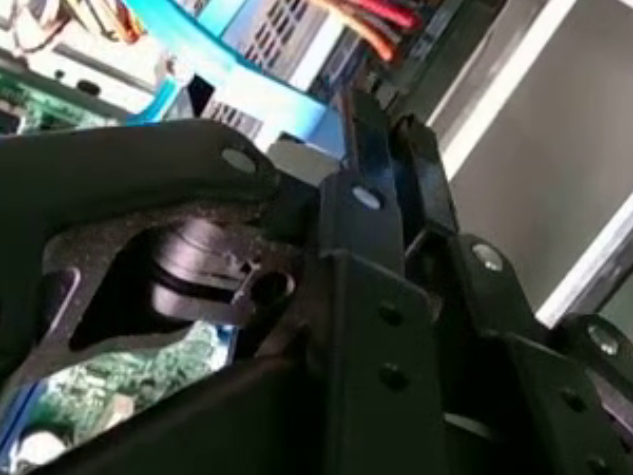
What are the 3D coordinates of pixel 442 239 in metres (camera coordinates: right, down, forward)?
(0.020, 0.000, 0.131)

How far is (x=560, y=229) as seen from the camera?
0.775 feet

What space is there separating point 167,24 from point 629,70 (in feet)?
0.46

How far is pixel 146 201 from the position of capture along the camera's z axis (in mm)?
96

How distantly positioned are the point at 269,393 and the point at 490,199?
0.20 metres

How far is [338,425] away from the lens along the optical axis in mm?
75

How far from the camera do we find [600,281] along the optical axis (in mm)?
199

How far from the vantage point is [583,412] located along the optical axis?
0.09 m

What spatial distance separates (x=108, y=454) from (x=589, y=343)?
0.242 ft

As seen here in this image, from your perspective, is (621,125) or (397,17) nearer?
(397,17)

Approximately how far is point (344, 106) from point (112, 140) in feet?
0.19

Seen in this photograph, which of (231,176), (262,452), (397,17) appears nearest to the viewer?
(262,452)

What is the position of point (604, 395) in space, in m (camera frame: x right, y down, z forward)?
(0.039, 0.022, 0.114)

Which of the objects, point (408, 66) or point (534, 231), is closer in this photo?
point (408, 66)

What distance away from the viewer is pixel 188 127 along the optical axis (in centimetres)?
11.3

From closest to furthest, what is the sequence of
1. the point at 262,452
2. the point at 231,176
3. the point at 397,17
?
1. the point at 262,452
2. the point at 231,176
3. the point at 397,17

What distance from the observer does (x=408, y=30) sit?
16.3 cm

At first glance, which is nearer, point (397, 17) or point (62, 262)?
point (62, 262)

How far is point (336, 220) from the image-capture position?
11.2cm

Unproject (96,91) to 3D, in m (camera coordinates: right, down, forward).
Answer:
(-0.083, -0.055, 0.312)

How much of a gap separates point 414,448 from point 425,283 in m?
0.05

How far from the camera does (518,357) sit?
9.9 cm

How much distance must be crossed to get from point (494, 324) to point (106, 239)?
0.171 ft
